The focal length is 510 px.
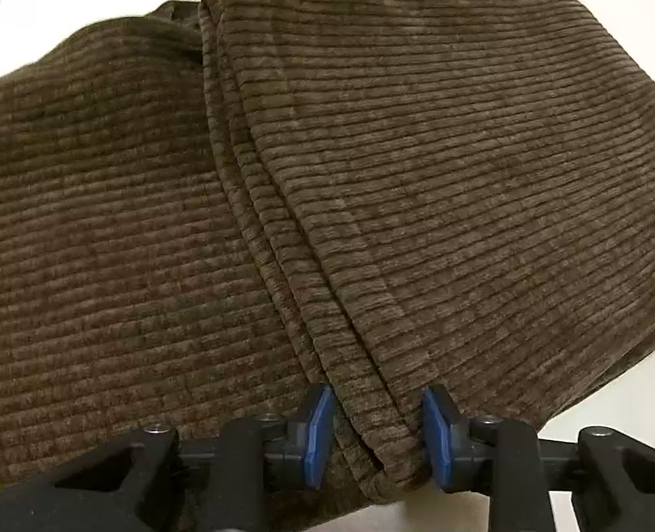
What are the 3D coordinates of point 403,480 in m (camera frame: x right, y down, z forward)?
(0.023, 0.070, 0.152)

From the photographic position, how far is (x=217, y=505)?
71 millimetres

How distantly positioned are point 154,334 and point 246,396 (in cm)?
4.2

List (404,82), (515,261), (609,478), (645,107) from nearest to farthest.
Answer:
(609,478)
(515,261)
(404,82)
(645,107)

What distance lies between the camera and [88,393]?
0.541 ft

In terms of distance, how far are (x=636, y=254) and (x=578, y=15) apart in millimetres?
205

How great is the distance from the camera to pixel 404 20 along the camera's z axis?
10.10 inches

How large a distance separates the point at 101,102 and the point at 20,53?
0.107 meters

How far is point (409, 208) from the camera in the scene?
8.19 inches

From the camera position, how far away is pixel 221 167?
21.5 centimetres

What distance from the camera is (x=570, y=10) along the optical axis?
30.7 centimetres

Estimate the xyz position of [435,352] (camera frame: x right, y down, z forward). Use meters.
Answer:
(0.038, 0.031, 0.177)

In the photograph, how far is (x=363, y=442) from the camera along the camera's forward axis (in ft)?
0.522

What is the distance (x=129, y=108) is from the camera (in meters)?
0.211

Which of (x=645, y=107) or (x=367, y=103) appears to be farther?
(x=645, y=107)

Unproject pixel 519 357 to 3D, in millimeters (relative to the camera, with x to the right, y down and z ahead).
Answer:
(74, 36, 183)

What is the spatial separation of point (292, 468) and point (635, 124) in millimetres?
309

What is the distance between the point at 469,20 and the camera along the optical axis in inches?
10.69

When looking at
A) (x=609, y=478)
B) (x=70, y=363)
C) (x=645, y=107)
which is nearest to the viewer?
(x=609, y=478)

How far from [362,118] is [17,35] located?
231 mm

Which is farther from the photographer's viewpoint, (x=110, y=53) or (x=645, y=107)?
(x=645, y=107)

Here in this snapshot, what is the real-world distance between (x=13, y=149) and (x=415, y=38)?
21.1 centimetres
